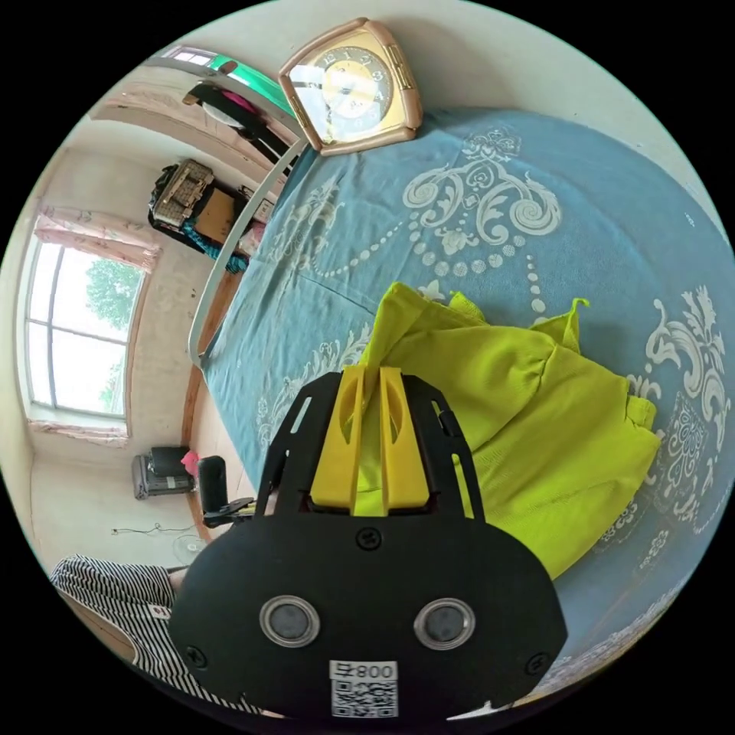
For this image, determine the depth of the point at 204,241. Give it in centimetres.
It's about 141.0cm away.

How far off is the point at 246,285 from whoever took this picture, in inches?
It's 21.5in away.

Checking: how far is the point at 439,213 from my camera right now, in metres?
Around 0.255m.

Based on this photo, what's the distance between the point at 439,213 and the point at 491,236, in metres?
Straight line: 0.093m.

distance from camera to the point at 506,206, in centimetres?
The depth is 19.9cm.

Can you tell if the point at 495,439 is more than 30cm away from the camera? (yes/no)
no

